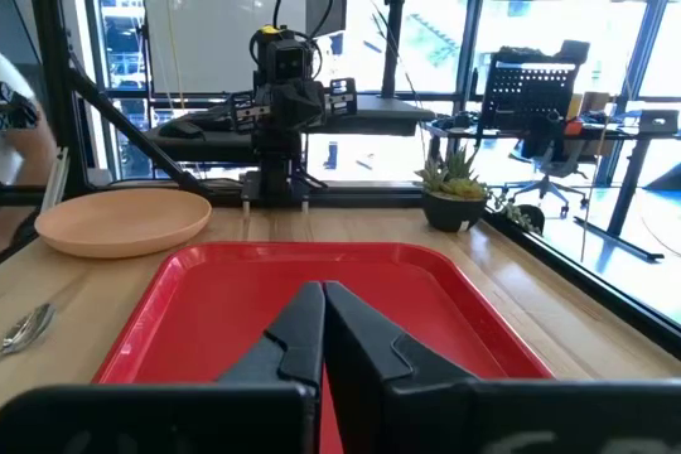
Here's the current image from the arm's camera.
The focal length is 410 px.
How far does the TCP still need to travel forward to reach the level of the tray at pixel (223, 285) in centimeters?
33.3 cm.
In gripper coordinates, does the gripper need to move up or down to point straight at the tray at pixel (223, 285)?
Down.
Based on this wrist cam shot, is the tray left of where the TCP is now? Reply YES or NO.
YES
